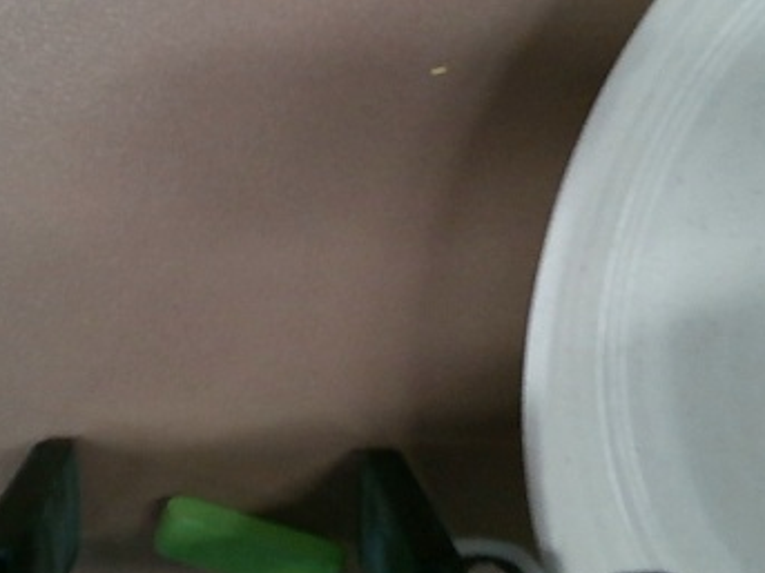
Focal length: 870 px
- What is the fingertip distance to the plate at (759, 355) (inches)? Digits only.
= 3.8
